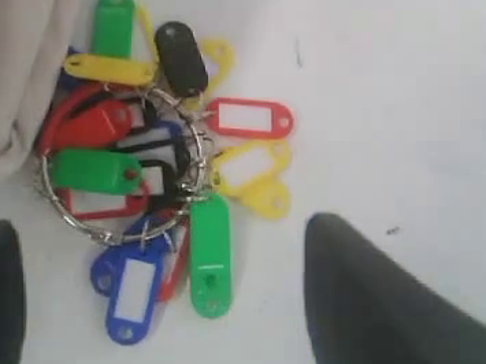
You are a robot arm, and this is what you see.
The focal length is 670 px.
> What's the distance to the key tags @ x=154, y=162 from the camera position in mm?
Around 352 millimetres.
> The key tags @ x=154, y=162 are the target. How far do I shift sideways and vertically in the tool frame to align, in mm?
2 millimetres to the right / 85 millimetres down.
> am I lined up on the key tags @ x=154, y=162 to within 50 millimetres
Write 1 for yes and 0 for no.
0
